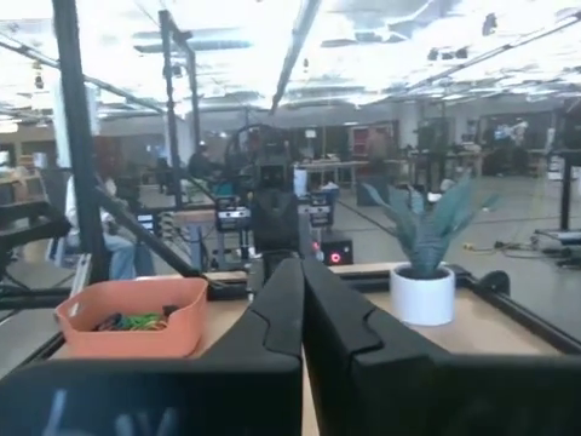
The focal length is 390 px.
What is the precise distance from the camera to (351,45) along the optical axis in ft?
14.954

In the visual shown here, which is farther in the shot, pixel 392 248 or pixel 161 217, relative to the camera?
pixel 392 248

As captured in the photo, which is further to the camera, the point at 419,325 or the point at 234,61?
the point at 234,61

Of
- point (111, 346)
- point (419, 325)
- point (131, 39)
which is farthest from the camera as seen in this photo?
point (131, 39)

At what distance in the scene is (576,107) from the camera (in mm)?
3950

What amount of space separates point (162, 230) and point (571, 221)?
410.1cm

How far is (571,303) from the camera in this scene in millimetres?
2903

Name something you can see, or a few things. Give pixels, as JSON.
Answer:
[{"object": "bin", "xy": [134, 316]}]

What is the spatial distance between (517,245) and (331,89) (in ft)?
8.636

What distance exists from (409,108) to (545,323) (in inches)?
176.90

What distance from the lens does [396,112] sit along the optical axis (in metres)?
4.715

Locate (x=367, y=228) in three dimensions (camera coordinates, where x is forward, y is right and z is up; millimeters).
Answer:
(4535, 858, -117)

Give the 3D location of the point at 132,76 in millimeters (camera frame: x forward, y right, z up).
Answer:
(4082, -1692, 1508)

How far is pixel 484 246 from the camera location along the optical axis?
4.319 meters

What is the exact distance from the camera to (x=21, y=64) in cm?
390.7

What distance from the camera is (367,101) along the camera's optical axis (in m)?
4.670

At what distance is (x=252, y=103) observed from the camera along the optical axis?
14.819 ft

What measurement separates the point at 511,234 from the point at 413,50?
7.678 feet
